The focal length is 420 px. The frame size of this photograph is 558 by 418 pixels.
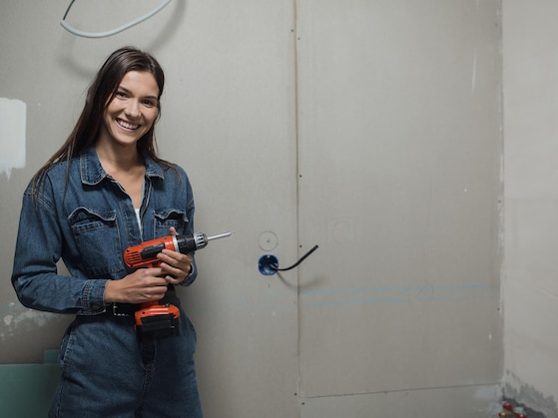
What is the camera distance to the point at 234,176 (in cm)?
158

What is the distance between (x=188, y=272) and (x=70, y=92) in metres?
0.83

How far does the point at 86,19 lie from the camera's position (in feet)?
4.88

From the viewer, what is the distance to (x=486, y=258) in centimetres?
175

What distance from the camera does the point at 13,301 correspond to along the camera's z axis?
1.48 metres

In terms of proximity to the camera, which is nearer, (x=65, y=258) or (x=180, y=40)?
(x=65, y=258)

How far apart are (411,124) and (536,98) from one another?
0.44 meters

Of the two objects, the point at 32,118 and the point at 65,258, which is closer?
the point at 65,258

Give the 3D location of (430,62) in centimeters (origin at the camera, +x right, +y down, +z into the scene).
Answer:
(60, -58, 169)

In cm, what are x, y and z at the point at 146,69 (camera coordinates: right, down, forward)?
(-37, -39, 116)

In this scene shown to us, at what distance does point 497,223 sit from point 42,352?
1.81m

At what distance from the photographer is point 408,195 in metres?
1.69

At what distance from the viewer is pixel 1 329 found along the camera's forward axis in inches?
58.3

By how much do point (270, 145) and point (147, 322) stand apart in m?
0.82

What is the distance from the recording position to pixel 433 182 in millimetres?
1703

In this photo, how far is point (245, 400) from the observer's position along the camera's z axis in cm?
162

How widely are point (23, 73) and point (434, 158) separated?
5.08ft

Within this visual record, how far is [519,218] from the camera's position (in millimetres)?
1674

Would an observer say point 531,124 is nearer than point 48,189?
No

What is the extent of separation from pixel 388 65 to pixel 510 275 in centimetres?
97

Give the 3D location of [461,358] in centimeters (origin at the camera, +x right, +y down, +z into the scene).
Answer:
(74, 61, 174)
